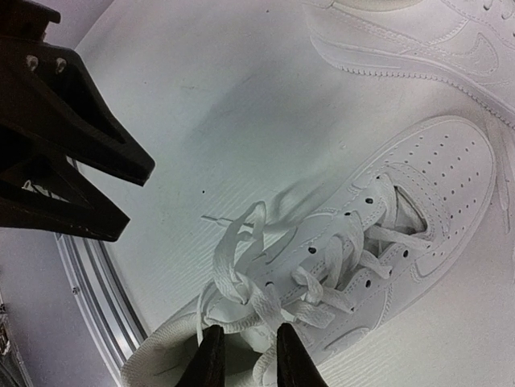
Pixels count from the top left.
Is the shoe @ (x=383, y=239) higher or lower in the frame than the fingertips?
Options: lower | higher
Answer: higher
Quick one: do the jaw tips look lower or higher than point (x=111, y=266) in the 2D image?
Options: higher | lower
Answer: lower
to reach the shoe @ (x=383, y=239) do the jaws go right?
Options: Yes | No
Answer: Yes
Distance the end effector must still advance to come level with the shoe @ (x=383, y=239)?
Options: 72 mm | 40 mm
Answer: 40 mm
